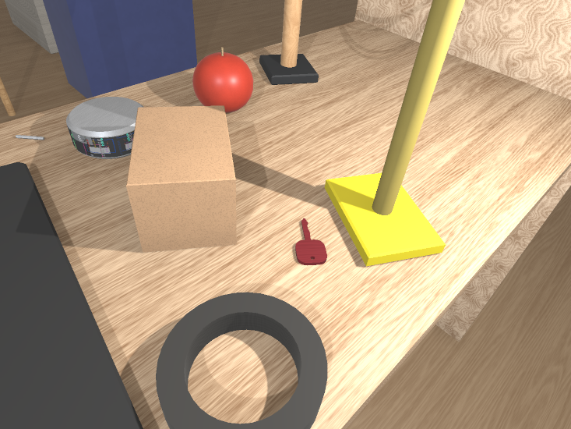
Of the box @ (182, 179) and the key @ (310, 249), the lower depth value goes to the box.
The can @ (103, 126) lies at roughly 17 inches from the camera.
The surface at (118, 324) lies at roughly 12 inches from the camera.
